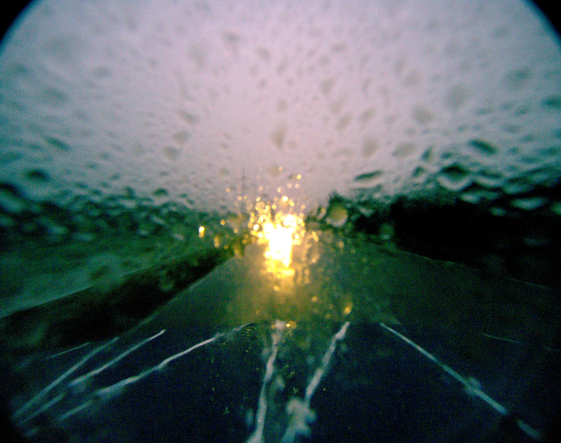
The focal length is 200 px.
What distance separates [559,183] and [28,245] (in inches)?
3583

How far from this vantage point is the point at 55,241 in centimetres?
6333

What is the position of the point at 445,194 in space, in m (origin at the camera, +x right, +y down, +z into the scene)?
(11.62, -2.09, 13.97)

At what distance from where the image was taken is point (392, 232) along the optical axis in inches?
776

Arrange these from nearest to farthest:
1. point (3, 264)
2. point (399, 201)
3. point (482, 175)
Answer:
point (482, 175) → point (399, 201) → point (3, 264)

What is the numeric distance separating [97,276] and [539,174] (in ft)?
96.5

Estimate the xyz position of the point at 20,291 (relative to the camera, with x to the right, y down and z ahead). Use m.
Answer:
(-18.29, 4.73, 13.77)

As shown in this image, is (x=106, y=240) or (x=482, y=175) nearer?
(x=482, y=175)

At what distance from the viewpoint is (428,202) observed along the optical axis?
15.9 m

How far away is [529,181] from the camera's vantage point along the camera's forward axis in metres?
8.97

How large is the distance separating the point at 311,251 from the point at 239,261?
12.4ft

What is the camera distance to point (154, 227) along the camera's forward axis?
3125 inches

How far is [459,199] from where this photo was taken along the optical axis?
43.9 feet

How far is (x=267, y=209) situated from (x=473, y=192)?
47.9 metres

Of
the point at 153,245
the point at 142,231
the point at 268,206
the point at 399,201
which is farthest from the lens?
the point at 142,231

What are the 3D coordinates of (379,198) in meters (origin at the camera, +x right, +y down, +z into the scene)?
(14.22, -3.74, 28.68)

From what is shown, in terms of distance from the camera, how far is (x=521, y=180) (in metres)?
9.20

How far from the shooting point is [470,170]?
12.8 metres

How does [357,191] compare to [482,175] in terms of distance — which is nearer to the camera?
[482,175]

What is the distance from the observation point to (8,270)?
2043 cm

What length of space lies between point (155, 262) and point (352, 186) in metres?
29.3

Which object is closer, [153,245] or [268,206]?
[153,245]

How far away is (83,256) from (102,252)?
424 cm
